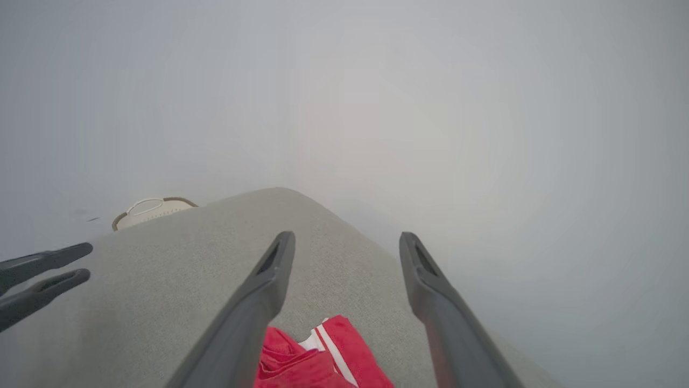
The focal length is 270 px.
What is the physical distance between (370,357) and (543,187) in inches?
15.69

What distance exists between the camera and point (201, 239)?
450mm

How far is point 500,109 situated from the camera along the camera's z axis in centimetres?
45.2

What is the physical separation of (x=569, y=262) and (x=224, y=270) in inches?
22.80

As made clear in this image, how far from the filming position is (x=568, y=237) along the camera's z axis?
446mm

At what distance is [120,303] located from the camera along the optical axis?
13.44 inches

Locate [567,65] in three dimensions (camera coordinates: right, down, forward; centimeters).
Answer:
(32.2, -18.4, 36.8)

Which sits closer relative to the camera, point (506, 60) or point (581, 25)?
point (581, 25)

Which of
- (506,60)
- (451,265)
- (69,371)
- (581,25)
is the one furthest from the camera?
(451,265)

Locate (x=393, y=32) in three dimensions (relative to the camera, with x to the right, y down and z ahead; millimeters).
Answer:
(97, -310, 506)

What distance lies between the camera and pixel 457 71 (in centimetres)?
46.9

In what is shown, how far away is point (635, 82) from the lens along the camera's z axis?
12.68 inches

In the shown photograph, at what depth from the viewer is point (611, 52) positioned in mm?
329

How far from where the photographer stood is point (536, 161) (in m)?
0.442

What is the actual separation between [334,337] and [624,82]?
498 mm

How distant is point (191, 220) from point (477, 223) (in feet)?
1.872

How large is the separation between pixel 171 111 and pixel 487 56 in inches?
32.21

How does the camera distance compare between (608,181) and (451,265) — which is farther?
(451,265)

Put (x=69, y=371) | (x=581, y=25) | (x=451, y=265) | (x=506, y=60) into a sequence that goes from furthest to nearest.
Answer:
(x=451, y=265) > (x=506, y=60) > (x=581, y=25) > (x=69, y=371)

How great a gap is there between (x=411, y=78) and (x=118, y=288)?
593 mm

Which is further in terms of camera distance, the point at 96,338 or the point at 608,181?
the point at 608,181

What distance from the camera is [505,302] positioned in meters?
0.567

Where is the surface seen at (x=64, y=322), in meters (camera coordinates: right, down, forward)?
(-0.355, 0.164, 0.320)
